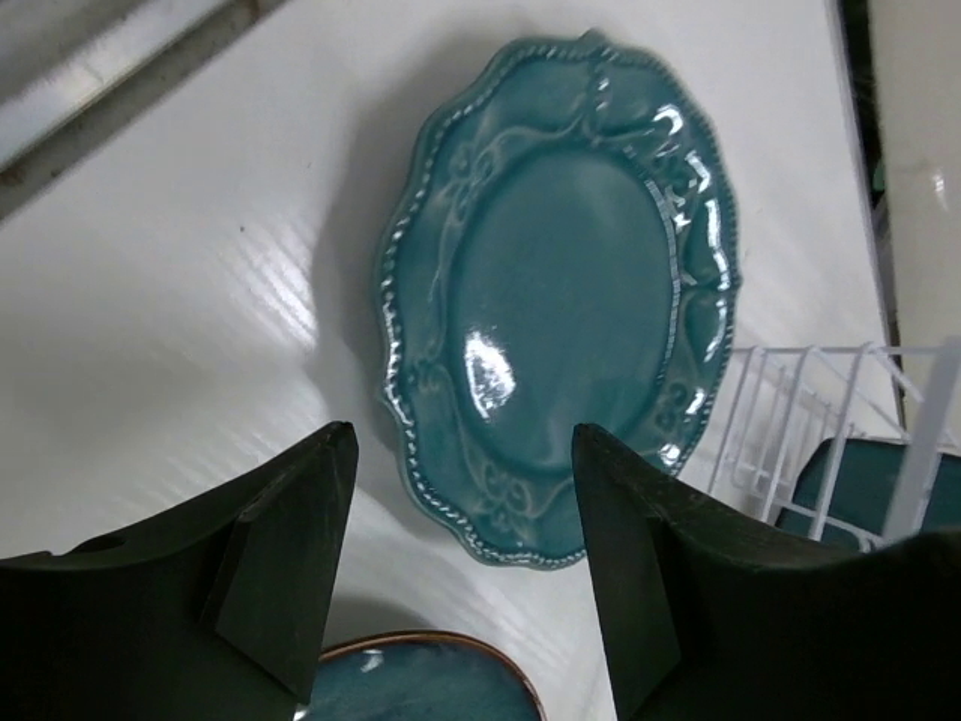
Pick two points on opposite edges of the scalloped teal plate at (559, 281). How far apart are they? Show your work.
True span: about 19.4 cm
Edges: (545, 40), (570, 562)
Apparent span = sqrt((570 - 545)^2 + (562 - 40)^2) = 523 px
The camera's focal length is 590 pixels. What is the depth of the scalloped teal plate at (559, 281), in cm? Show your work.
Depth = focal length * true span / apparent span = 590 * 19.4 / 523 = 21.9 cm
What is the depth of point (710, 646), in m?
0.061
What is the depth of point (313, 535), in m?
0.113
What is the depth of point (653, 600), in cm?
7.9
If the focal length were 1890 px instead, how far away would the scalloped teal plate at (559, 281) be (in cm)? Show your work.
Depth = focal length * true span / apparent span = 1890 * 19.4 / 523 = 70.1 cm
